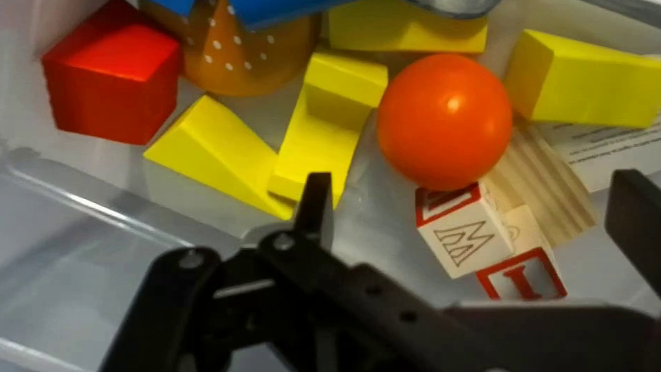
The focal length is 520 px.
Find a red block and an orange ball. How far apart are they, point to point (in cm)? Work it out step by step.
Red block: at (116, 72), depth ≈ 16.9 cm
Orange ball: at (444, 122), depth ≈ 18.0 cm
Difference across the image ≈ 11.0 cm
Depth difference = 18.0 − 16.9 = 1.1 cm
Total distance = √(difference across the image² + depth difference²) = √(11.0² + 1.1²) = 11.1 cm
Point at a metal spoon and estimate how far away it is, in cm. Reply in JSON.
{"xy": [655, 13], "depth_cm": 19.5}
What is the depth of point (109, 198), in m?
0.260
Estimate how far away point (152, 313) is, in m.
0.092
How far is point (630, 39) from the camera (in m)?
0.201
